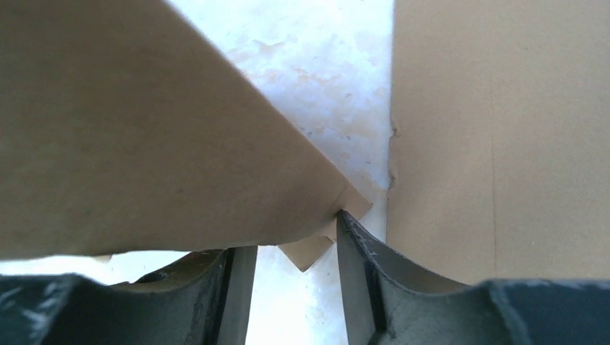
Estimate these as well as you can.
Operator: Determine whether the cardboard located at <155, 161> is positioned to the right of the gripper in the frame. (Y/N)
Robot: N
